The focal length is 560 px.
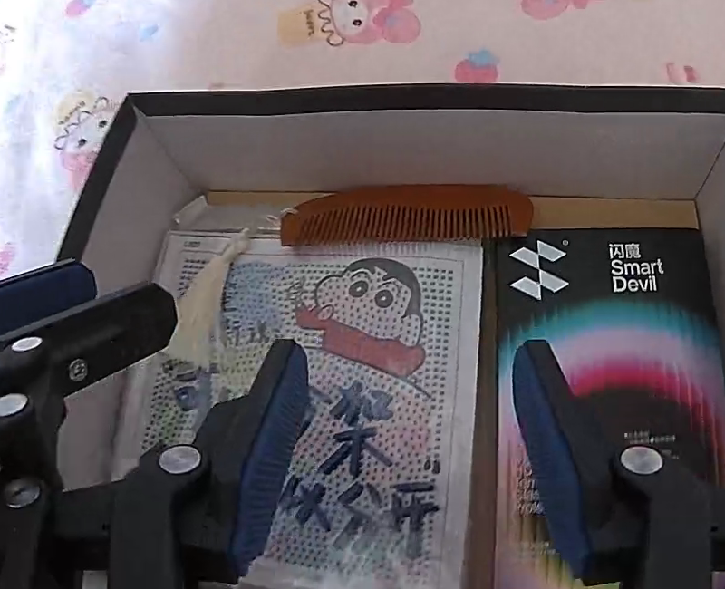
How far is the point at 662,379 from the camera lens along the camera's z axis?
0.691 feet

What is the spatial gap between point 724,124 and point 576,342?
117 millimetres

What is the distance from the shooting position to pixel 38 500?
2.83 inches

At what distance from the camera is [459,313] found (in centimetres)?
24.1

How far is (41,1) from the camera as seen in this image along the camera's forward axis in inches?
16.77

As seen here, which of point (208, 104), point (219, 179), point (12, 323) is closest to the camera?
point (12, 323)

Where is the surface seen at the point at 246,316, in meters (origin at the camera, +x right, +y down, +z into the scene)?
(-0.056, 0.011, 0.265)

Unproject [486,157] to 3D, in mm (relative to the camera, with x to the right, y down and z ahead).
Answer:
(57, -62, 246)

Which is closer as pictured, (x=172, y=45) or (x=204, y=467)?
(x=204, y=467)

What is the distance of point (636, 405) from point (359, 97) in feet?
0.572

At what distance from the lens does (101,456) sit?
247mm

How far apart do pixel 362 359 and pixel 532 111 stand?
0.127 m

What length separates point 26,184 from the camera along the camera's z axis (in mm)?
354

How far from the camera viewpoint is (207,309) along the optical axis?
0.878 ft

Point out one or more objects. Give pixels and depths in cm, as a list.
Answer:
- kit (362,314): 24.9 cm
- pack (607,314): 22.5 cm

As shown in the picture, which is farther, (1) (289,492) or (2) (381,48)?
(2) (381,48)

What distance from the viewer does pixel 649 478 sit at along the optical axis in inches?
2.89

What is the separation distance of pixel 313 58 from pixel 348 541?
0.294 meters
